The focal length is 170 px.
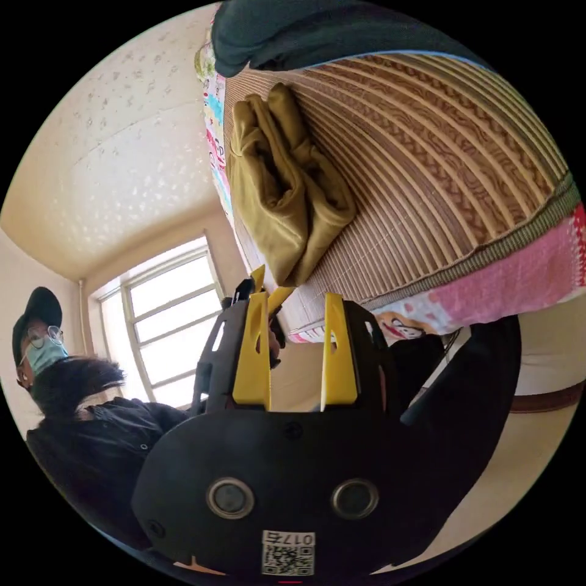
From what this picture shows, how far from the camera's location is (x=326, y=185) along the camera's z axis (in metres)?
0.144

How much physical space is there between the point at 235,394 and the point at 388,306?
0.148m

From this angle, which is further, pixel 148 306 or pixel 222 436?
pixel 148 306

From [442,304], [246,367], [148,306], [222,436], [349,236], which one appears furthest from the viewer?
[148,306]

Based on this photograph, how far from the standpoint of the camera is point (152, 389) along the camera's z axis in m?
1.481

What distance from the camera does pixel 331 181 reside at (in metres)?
0.138

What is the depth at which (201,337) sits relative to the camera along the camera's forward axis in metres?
1.793

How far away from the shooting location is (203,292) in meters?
1.894

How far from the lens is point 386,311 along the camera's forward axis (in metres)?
0.153

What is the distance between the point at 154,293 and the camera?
5.697ft

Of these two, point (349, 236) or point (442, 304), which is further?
point (349, 236)

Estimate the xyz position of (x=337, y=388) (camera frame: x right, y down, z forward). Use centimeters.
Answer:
(1.9, 3.6, 6.3)

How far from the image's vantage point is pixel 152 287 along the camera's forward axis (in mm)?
1738

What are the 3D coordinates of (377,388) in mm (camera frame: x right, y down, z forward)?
(36, 37, 61)

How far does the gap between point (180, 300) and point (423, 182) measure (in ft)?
7.308

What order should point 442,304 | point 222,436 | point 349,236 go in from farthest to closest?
point 349,236 → point 442,304 → point 222,436

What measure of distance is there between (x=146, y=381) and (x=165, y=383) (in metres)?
0.258

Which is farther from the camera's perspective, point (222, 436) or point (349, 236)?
point (349, 236)

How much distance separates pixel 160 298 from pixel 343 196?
91.26 inches

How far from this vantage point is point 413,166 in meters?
0.077

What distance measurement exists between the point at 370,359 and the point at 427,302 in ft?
0.277

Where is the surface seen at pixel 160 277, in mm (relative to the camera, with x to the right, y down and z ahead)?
(-1657, -284, 1790)
